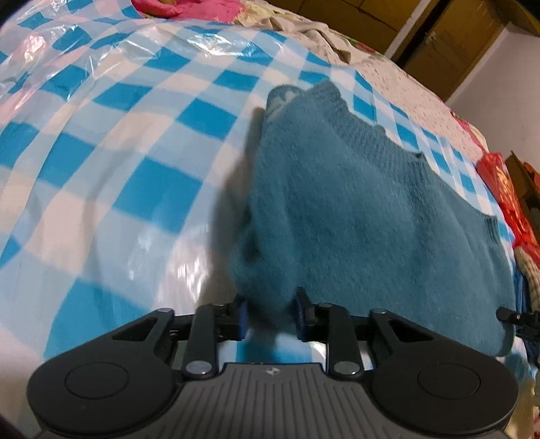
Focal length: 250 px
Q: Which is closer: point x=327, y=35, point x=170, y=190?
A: point x=170, y=190
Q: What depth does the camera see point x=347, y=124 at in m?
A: 0.242 metres
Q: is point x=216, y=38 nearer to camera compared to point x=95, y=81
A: no
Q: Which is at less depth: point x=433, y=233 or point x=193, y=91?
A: point x=433, y=233
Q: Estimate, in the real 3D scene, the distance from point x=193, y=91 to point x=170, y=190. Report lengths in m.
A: 0.161 metres
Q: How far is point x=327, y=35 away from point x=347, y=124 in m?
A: 0.585 metres
